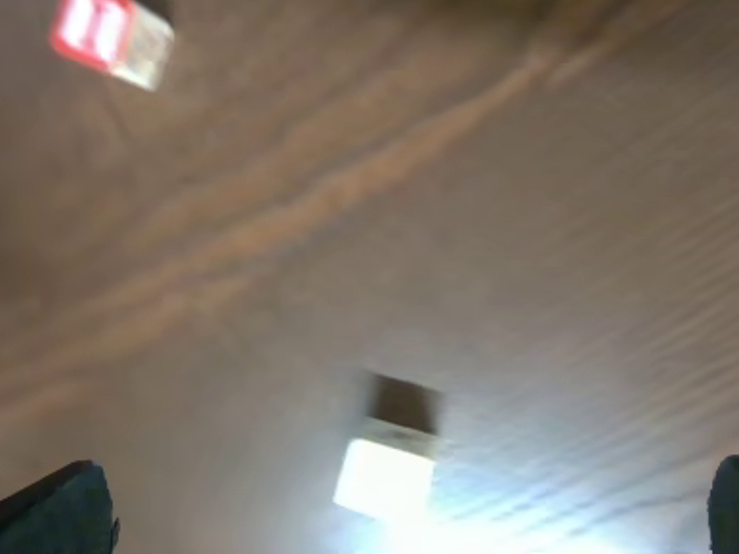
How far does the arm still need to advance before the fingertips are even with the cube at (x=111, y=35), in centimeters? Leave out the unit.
19.3

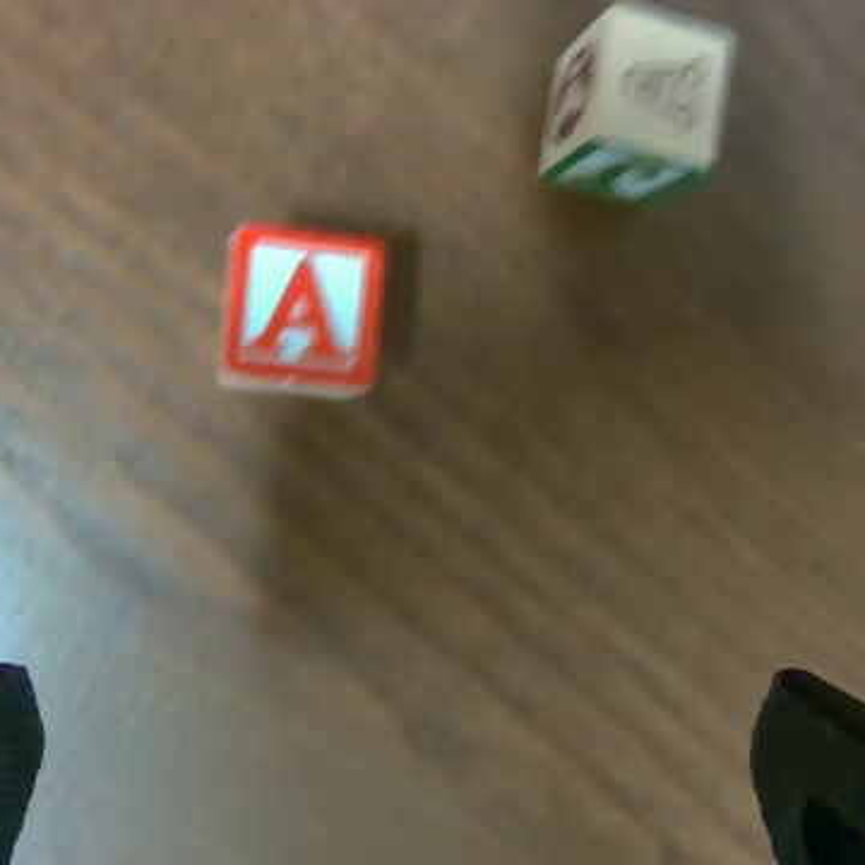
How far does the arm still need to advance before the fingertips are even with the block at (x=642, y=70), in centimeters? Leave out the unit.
11.4

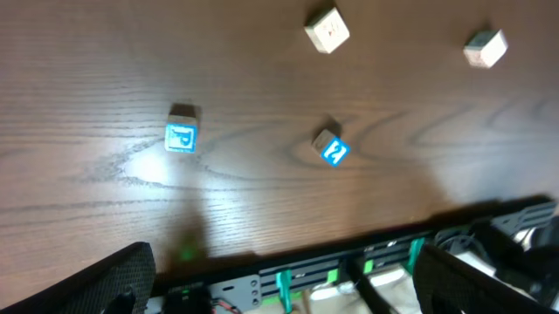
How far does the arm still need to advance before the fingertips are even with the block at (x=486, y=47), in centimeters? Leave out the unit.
30.0

